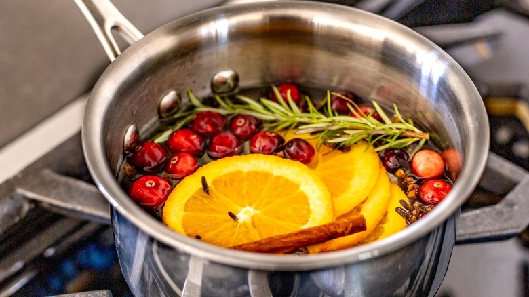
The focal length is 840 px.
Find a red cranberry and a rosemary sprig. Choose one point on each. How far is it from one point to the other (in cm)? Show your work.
Red cranberry: pixel (150, 192), depth: about 37.9 cm
Rosemary sprig: pixel (313, 121), depth: about 41.3 cm
Difference in the image plane: about 8.3 cm
Depth difference = 41.3 - 37.9 = 3.4 cm
Total distance = sqrt(difference in the image plane^2 + depth difference^2) = sqrt(8.3^2 + 3.4^2) = 9.0 cm
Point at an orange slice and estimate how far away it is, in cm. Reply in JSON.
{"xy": [247, 200], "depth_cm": 36.7}
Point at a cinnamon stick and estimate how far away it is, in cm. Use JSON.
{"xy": [305, 236], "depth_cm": 34.5}
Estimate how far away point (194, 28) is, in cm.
40.9
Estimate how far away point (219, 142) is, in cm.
41.1
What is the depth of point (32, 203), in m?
0.42
